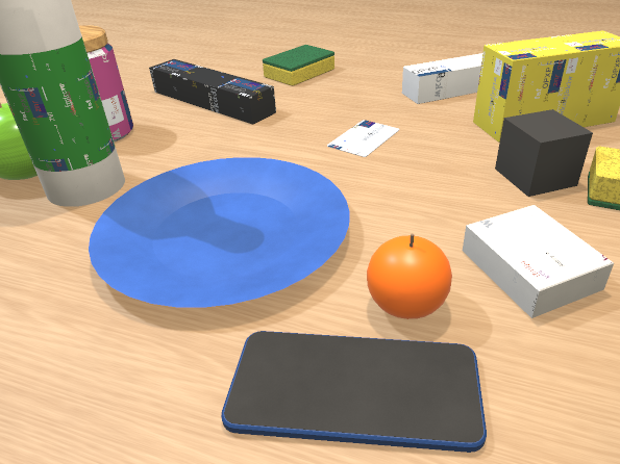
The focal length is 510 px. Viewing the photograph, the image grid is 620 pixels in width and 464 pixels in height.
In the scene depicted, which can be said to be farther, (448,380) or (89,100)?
(89,100)

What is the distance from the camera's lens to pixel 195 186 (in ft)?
1.733

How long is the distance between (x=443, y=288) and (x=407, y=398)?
0.261 ft

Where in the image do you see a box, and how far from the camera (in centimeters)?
(214, 91), 67.9 centimeters

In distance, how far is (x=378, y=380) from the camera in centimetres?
32.8

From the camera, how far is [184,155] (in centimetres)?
60.4

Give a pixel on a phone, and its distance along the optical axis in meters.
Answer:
(357, 391), 0.322 meters

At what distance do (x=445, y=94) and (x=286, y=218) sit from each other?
13.90 inches

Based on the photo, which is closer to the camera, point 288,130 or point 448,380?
point 448,380

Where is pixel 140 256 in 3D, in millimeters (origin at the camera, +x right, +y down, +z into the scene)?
(-141, 20, 444)

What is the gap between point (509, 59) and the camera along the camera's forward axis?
0.543 m

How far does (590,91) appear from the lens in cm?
58.7

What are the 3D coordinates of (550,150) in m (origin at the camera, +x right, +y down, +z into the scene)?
(0.229, -0.078, 0.473)

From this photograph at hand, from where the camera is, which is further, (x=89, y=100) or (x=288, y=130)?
(x=288, y=130)

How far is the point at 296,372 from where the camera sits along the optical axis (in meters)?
0.337

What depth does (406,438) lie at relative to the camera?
0.967ft

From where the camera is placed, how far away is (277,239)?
0.459 metres

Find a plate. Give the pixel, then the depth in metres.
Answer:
[219, 232], 0.473 metres

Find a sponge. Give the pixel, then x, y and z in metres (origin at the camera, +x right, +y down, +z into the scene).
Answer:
[298, 65], at (-0.016, -0.247, 0.758)

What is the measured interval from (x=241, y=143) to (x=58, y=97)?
8.24 inches

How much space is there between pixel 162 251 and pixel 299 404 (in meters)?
0.203
